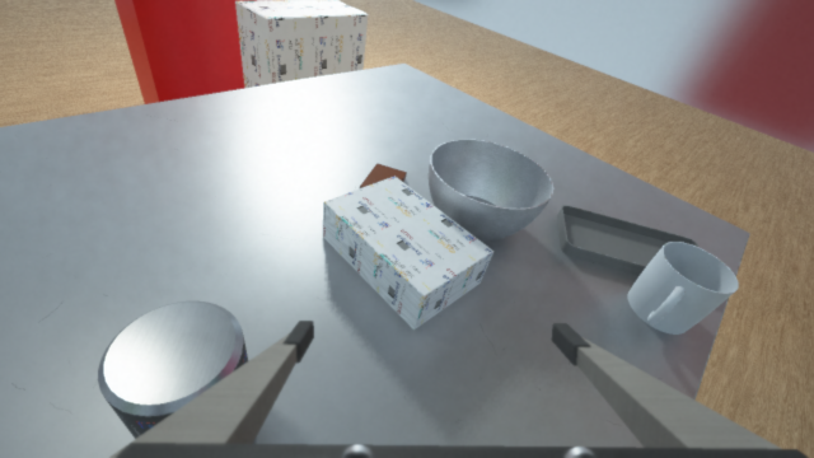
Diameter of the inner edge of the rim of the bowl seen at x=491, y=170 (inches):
6 in
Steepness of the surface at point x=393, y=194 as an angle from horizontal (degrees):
0°
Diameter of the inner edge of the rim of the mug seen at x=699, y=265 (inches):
3 in
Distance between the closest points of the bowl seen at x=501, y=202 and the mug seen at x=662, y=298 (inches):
5 in
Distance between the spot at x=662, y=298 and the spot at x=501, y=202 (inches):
9 in
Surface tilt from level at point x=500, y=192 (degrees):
57°
